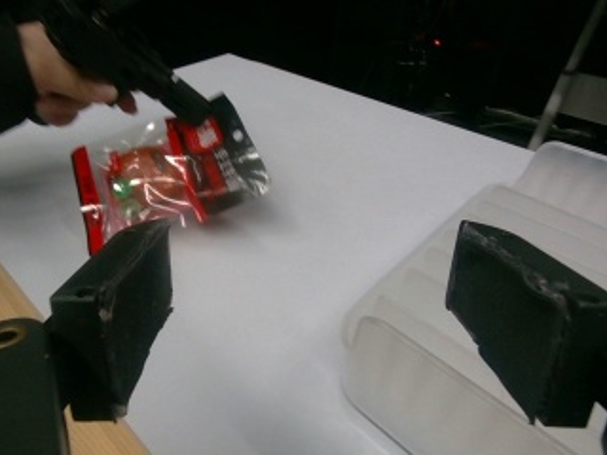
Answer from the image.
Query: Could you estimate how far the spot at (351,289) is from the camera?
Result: 31.3 centimetres.
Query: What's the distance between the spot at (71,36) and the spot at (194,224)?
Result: 17.0 centimetres.
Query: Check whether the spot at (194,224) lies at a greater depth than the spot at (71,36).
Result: Yes.
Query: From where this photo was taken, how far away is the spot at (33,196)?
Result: 37.8 centimetres.
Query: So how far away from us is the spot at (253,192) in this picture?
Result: 34.8 centimetres.
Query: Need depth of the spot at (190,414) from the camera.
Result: 22.8 centimetres.
